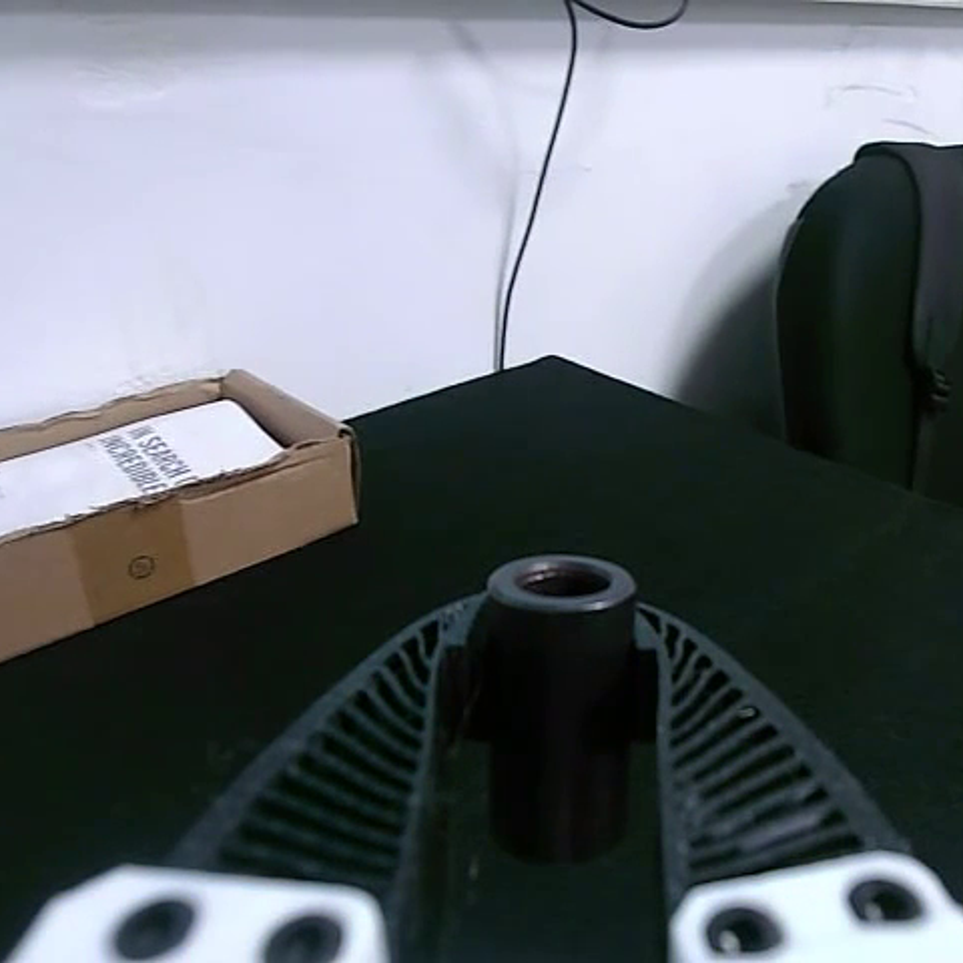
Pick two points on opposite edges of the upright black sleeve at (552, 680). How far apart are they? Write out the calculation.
Physical size ≈ 4.2 cm
Edges: (552, 554), (552, 861)
Size in pixels = 861 - 554 = 307 px
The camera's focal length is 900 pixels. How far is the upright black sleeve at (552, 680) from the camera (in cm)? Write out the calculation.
Depth = focal length * physical size / size in pixels = 900 * 4.2 / 307 = 12.3 cm
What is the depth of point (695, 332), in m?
0.760
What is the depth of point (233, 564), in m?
0.413
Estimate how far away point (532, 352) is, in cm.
65.8
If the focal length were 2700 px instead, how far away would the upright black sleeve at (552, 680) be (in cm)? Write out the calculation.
Depth = focal length * physical size / size in pixels = 2700 * 4.2 / 307 = 36.9 cm
